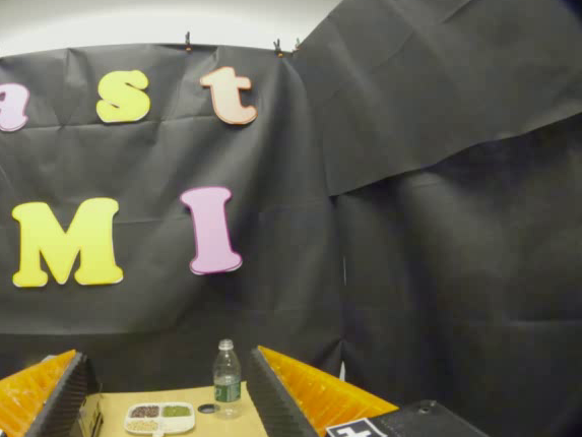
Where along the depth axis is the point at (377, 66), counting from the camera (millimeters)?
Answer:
I'd estimate 971 millimeters.
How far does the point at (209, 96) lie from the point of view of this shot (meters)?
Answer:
Close to 1.211 meters.
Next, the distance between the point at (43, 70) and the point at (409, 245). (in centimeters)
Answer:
Just about 148.6 centimeters.
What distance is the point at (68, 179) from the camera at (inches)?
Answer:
34.7 inches or so.
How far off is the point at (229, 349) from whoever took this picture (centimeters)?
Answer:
About 65.2 centimeters from the camera.
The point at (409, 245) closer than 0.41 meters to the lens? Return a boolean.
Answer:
False
